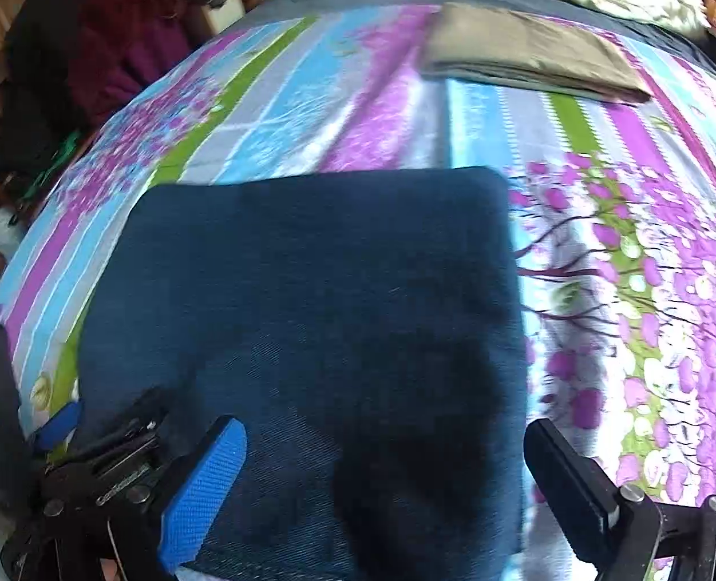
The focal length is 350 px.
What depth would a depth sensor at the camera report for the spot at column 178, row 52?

84.4 centimetres

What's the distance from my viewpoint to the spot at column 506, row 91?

35.9 centimetres

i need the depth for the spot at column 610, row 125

31.2 centimetres

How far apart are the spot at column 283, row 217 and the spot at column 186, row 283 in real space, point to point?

8.5 centimetres

